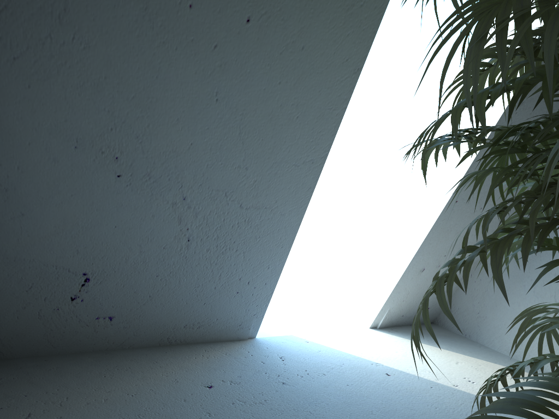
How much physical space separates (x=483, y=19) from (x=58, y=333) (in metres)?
2.00

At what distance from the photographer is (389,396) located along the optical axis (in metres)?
1.82

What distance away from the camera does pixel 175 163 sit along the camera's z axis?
5.21ft

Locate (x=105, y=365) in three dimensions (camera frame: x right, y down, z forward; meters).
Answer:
(-0.71, 0.64, 1.98)

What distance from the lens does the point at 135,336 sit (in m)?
2.14

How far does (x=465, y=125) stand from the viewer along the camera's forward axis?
2029 millimetres

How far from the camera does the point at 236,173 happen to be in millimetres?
1687

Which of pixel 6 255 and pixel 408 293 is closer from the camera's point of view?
pixel 6 255

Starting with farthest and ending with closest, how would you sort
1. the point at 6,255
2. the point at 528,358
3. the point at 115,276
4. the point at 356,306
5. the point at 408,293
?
the point at 356,306
the point at 408,293
the point at 528,358
the point at 115,276
the point at 6,255

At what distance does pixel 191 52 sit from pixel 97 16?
0.84ft

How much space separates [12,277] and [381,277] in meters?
1.72

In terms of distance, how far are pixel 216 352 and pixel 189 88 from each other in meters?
1.26

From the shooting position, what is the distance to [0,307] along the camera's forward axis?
5.91ft

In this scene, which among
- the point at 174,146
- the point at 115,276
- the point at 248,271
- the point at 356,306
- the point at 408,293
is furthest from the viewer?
the point at 356,306

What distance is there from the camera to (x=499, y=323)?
2.39 meters

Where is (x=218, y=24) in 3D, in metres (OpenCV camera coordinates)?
(-0.17, -0.51, 1.33)

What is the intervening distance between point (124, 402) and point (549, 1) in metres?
1.70

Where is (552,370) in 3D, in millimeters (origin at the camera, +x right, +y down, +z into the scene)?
(463, 272, 820)

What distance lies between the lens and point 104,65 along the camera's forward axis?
1.31m

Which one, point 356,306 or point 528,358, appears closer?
point 528,358

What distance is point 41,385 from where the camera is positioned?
1.77 m

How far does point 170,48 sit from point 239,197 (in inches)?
23.9

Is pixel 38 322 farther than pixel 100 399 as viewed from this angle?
Yes
